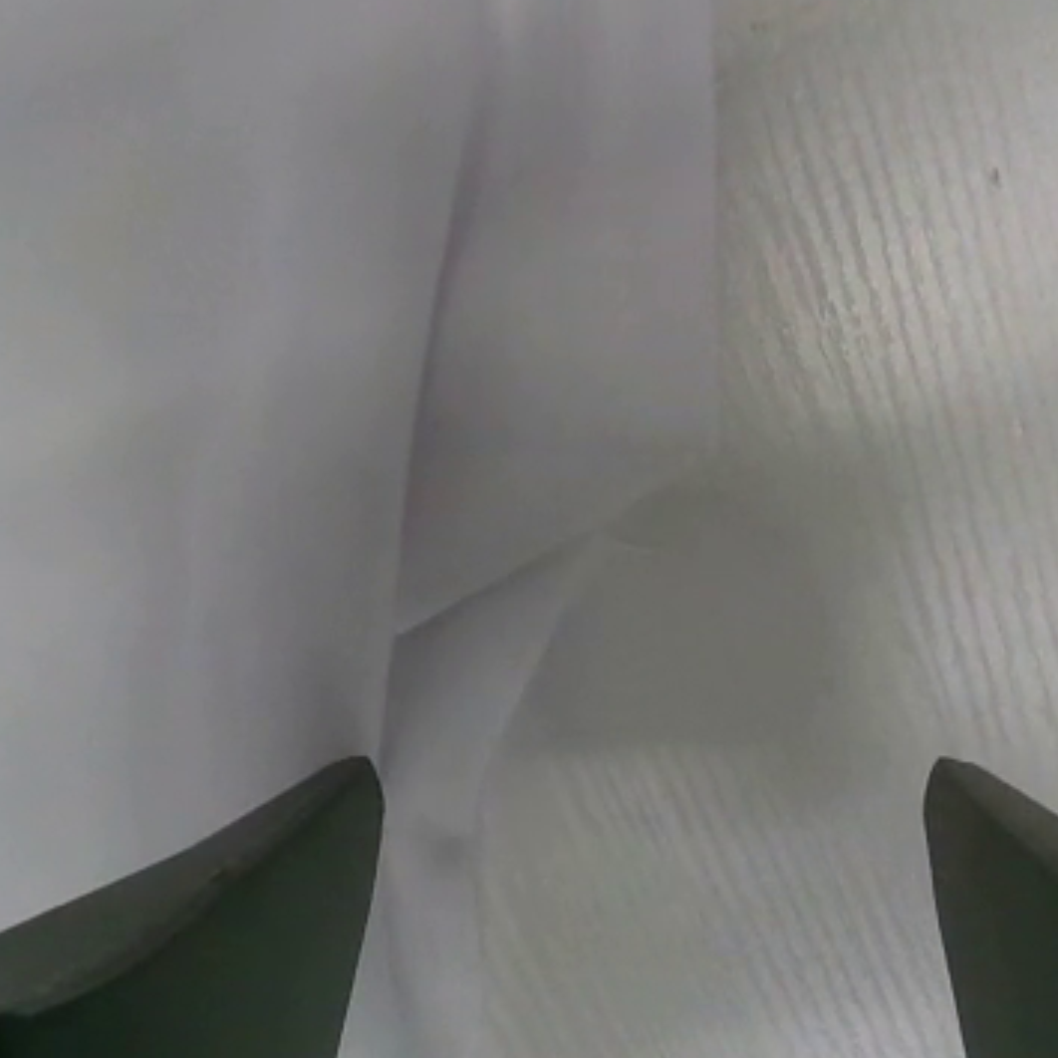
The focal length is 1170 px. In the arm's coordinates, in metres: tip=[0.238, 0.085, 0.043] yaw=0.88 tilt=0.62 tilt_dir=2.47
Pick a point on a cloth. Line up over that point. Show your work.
Cloth: pixel (204, 309)
Where the gripper would land: (650, 717)
Gap right in the image ≈ -0.062 m
Gap up in the image ≈ 0.061 m
Image right, in the arm's axes = (cos(yaw), sin(yaw)) = (cos(0.88), sin(0.88)) = (0.637, 0.771)
Image up, in the arm's axes = (-sin(yaw), cos(yaw)) = (-0.771, 0.637)
Move = gap right * image right + gap up * image up = -0.062 * (0.637, 0.771) + 0.061 * (-0.771, 0.637) = (-0.087, -0.009) m
Goal = tip + move = (0.238, 0.085) + (-0.087, -0.009) = (0.151, 0.076) m
Distance to move = sqrt((-0.087)^2 + (-0.009)^2) = 0.087 m
Lined up to begin with (within 0.02 m)? 0.087 >= 0.02, so no
